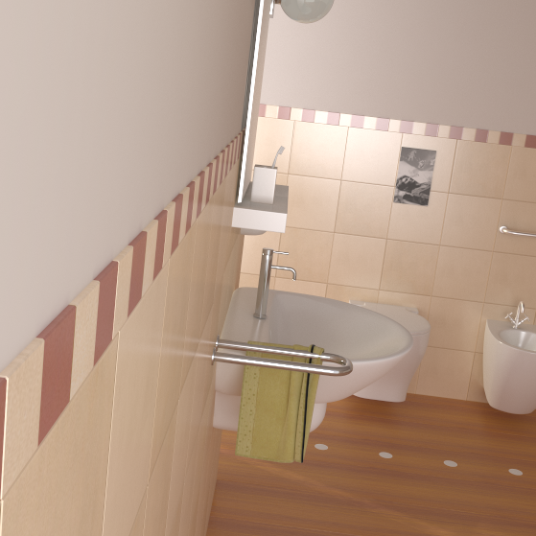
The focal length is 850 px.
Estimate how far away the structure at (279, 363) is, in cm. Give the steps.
Edges: (214, 348), (352, 365)
Real size ≈ 33.0 cm
Size in the image = √((352 - 214)² + (365 - 348)²) = 139 px
Depth = focal length × real size / size in the image = 850 × 33.0 / 139 = 201.8 cm
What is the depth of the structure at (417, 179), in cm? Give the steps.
Edges: (419, 148), (410, 203)
Real size ≈ 27.6 cm
Size in the image = √((419 - 410)² + (203 - 148)²) = 56 px
Depth = focal length × real size / size in the image = 850 × 27.6 / 56 = 418.9 cm
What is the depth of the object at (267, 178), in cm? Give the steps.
Edges: (281, 145), (268, 204)
Real size ≈ 15.6 cm
Size in the image = √((281 - 268)² + (204 - 145)²) = 60 px
Depth = focal length × real size / size in the image = 850 × 15.6 / 60 = 221.0 cm
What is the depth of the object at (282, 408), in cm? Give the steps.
Edges: (281, 369), (268, 460)
Real size ≈ 22.8 cm
Size in the image = √((281 - 268)² + (460 - 369)²) = 92 px
Depth = focal length × real size / size in the image = 850 × 22.8 / 92 = 210.7 cm
